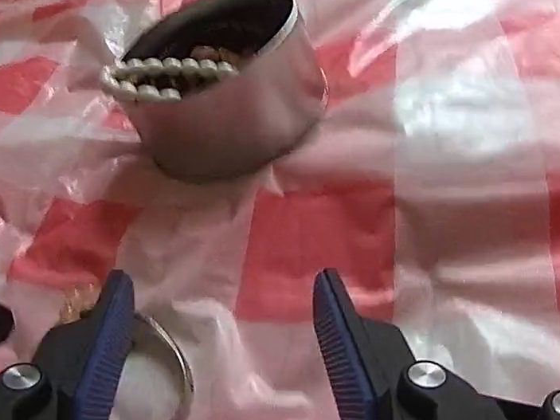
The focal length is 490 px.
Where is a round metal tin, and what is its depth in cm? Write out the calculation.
Pixel: (245, 116)
Endpoints: (138, 132), (309, 41)
Span in the image = sqrt((309 - 138)**2 + (132 - 41)**2) = 194 px
Actual span ~ 8.8 cm
Distance from the camera = focal length * actual span / span in the image = 490 * 8.8 / 194 = 22.2 cm
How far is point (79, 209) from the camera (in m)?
0.23
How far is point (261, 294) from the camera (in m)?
0.17
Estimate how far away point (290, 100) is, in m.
0.21
